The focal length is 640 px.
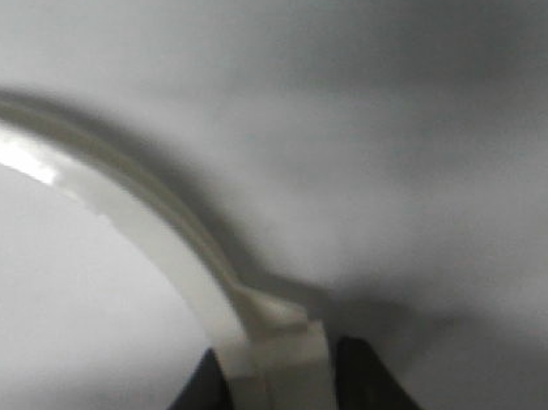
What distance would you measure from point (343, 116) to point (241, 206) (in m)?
0.024

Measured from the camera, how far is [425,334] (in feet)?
0.390

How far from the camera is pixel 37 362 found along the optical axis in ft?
0.403

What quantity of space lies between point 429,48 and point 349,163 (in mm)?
23

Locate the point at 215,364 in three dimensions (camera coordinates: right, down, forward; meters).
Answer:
(-0.010, 0.026, 0.104)

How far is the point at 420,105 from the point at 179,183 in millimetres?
44

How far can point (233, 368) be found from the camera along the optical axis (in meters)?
0.103

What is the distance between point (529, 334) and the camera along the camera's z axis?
0.118m

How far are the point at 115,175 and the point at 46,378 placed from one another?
0.154ft

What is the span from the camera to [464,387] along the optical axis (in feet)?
0.395

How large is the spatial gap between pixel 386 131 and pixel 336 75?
1.3 centimetres

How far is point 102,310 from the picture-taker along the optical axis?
0.120 m

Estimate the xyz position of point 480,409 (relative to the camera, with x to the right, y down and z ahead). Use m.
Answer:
(0.039, 0.039, 0.121)

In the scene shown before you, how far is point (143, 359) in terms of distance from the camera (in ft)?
0.400

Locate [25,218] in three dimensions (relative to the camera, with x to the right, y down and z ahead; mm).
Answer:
(-45, 3, 118)

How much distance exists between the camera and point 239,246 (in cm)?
11.7

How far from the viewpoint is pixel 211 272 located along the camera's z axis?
4.04 inches
